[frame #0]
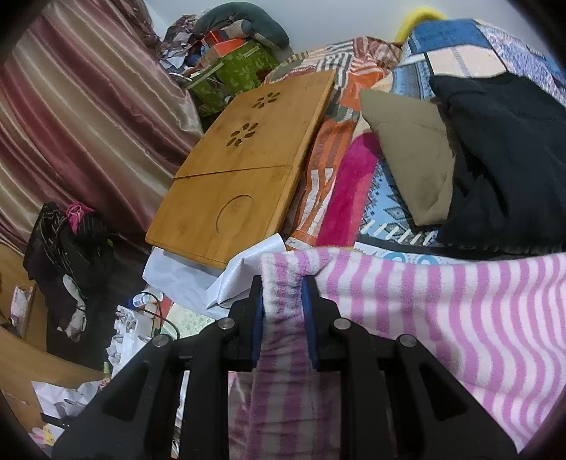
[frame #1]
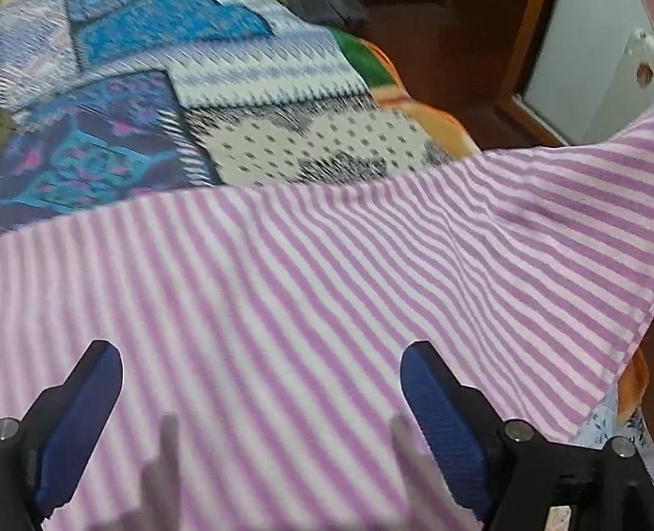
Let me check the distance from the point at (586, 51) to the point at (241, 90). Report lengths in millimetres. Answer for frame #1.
1154 mm
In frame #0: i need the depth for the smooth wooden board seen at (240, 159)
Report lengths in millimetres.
367 mm
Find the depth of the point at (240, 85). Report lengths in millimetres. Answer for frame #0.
1023 mm
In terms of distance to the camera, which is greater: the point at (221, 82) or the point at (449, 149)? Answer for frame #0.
the point at (221, 82)
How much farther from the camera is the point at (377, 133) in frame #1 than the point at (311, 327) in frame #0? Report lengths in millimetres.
324 mm
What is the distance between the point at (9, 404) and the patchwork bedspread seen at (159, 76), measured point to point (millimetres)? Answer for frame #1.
352 mm
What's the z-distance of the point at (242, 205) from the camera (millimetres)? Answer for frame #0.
306 mm
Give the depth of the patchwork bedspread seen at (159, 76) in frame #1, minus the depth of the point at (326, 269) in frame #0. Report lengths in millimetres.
247 mm
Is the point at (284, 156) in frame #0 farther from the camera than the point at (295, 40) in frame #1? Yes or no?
no
